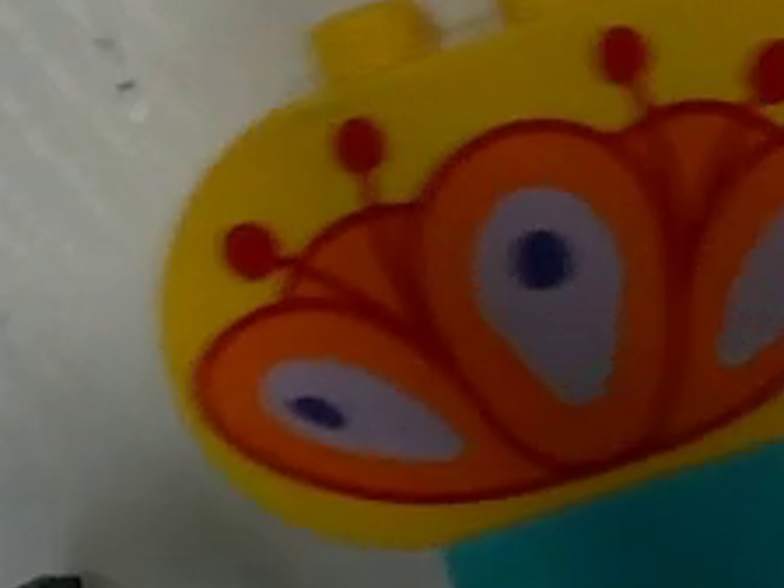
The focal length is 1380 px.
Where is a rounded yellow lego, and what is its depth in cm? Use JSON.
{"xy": [589, 250], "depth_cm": 10.4}
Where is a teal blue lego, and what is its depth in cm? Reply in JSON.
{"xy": [684, 575], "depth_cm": 11.4}
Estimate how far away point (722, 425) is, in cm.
10.9
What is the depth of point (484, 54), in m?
0.10
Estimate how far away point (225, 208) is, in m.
0.10
